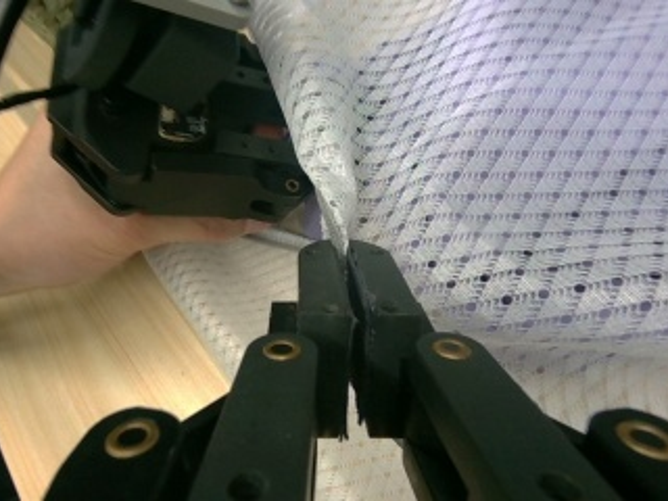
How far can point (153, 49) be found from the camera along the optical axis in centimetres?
10.8

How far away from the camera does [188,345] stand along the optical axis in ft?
0.71

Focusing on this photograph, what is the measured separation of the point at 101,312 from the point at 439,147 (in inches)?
7.59

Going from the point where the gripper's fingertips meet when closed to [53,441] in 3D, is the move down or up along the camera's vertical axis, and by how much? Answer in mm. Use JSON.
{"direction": "down", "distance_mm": 87}

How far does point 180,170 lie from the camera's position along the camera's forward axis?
134 millimetres

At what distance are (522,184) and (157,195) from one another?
0.488 feet

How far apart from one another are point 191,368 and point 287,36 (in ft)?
0.49

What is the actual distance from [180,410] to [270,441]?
17.1cm

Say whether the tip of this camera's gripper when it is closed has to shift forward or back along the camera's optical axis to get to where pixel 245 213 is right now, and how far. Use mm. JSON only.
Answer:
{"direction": "forward", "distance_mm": 47}

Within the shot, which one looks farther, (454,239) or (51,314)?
(51,314)

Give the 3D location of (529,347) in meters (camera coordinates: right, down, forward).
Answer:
(0.074, 0.037, 0.177)

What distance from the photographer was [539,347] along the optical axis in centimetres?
17.7

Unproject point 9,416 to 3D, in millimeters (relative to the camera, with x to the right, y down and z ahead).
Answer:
(-169, 87, 223)

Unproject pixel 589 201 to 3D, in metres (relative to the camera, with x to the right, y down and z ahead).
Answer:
(0.104, -0.020, 0.194)

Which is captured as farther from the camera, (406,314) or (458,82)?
(458,82)

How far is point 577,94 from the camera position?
210 millimetres

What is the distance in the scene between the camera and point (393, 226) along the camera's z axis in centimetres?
19.9

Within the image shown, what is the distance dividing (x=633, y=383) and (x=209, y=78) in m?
0.18

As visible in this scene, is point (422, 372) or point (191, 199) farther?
point (191, 199)

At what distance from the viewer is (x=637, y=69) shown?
210mm

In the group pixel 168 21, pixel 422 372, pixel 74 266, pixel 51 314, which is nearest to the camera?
pixel 422 372

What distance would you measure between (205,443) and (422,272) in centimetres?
13.7

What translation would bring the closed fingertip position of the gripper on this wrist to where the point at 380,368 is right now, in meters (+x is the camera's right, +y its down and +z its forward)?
(0.008, 0.014, -0.035)

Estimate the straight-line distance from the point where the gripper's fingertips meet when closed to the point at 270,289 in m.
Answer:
0.11

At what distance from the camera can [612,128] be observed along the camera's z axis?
20.3 cm

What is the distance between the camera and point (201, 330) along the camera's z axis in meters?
0.21

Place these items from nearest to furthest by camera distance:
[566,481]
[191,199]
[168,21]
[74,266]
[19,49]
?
[566,481] < [168,21] < [191,199] < [74,266] < [19,49]
